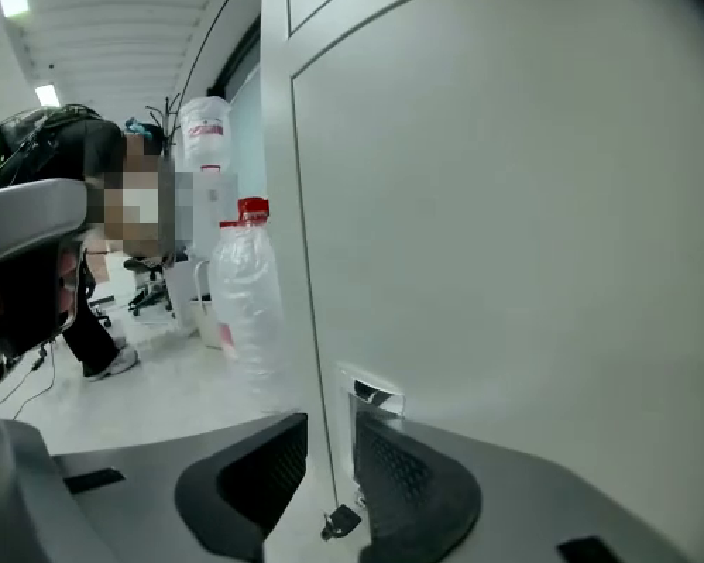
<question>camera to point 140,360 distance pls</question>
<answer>61.9 centimetres.</answer>
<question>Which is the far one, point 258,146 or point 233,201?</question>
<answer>Point 258,146.</answer>
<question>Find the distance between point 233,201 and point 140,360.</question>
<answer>91.1 centimetres.</answer>
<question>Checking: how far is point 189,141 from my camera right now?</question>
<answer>86.3 centimetres.</answer>
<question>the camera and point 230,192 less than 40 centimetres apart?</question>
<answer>No.</answer>
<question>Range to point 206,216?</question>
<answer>93.7 centimetres.</answer>
